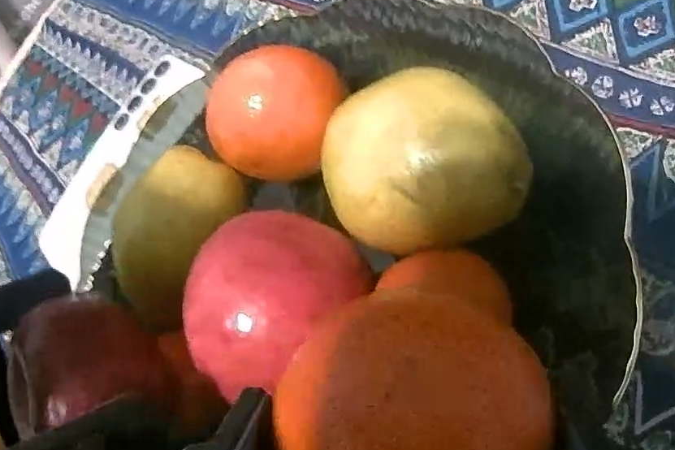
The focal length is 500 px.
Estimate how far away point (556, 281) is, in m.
0.160
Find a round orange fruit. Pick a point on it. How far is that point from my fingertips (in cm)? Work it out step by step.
Where the fingertips would meet: pixel (412, 411), depth ≈ 12.9 cm
Round orange fruit: pixel (459, 273), depth ≈ 15.3 cm
Forward = object depth − fingertip depth = 15.3 − 12.9 = 2.4 cm
Right of the fingertips ≈ 1.4 cm
Down from the fingertips ≈ -3.6 cm
Distance = √(forward² + right² + down²) = √(2.4² + 1.4² + (-3.6)²) = 4.5 cm
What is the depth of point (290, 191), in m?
0.215
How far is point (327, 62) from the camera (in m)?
0.189
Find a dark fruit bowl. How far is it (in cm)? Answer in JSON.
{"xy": [544, 266], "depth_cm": 16.2}
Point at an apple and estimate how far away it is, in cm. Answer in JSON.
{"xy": [269, 273], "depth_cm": 14.6}
